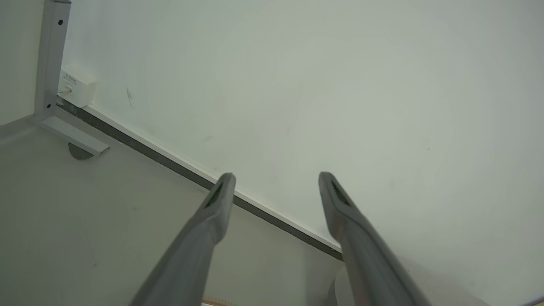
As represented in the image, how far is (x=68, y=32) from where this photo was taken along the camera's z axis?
1.768 ft

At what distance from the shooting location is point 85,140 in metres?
0.545

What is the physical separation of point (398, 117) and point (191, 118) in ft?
2.080

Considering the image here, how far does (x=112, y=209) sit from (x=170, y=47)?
18.22 inches

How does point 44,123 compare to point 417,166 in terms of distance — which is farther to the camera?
point 417,166

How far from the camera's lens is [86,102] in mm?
620

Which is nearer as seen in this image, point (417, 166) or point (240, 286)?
point (240, 286)

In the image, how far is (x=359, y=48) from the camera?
53.1 centimetres

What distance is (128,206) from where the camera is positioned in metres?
0.569

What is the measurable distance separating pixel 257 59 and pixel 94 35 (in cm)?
45.8

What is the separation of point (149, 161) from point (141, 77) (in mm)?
277

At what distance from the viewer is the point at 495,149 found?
64.4 centimetres

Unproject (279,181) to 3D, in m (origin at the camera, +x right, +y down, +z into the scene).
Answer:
(0.025, 0.069, 0.758)

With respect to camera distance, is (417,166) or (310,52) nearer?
(310,52)

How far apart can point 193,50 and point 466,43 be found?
2.349 feet

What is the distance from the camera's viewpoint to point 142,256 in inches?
19.87

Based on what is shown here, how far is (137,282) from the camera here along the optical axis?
45.8cm

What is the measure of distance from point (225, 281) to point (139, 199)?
0.346 meters

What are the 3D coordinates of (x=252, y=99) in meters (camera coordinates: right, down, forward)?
(-0.060, -0.186, 0.612)

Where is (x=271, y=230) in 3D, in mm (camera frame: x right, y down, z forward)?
(-5, 275, 838)

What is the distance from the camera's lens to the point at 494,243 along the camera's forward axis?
85.4cm
